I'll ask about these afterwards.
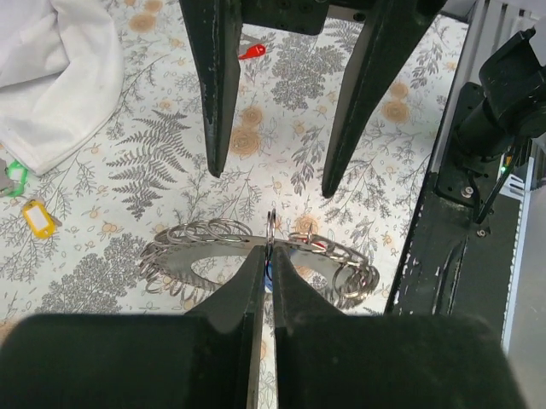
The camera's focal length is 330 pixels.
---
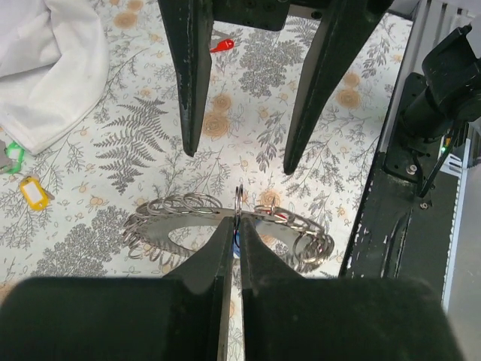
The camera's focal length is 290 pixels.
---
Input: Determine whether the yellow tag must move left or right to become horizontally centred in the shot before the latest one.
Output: right
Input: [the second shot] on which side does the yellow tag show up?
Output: left
